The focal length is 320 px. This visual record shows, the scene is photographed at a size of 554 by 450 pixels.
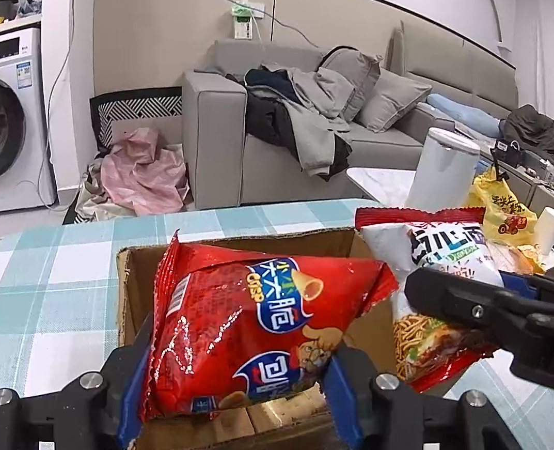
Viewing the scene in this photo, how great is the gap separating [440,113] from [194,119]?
1550 millimetres

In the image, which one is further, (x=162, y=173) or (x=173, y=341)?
(x=162, y=173)

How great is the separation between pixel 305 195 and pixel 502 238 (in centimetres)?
84.0

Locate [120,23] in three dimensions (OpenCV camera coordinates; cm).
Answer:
(-82.6, -114.0, 134.7)

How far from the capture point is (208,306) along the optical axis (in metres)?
0.090

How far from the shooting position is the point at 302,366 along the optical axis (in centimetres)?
8.9

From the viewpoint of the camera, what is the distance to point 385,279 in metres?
0.100

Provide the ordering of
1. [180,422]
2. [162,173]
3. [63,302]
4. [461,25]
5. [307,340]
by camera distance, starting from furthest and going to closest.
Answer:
[461,25] → [162,173] → [63,302] → [180,422] → [307,340]

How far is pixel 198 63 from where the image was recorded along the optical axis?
164.1cm

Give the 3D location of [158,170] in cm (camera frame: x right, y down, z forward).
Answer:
(-60.1, -28.4, 153.5)

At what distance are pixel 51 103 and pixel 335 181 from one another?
4.206 ft

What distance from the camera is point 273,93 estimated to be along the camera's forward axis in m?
1.306

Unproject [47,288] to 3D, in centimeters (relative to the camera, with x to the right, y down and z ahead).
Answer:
(-26.9, 7.4, 29.9)

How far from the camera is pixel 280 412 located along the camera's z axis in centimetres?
22.1

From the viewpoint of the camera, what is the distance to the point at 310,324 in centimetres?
9.0

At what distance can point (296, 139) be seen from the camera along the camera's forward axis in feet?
3.957

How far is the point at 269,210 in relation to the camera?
0.527 meters

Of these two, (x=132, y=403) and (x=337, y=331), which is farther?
(x=337, y=331)

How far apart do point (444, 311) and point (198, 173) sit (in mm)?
1192

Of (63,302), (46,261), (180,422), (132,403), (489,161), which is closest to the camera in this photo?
(132,403)

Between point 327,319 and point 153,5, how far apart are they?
1907 mm

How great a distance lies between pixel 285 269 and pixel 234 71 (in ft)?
5.772

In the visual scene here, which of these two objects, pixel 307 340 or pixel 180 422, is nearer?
pixel 307 340
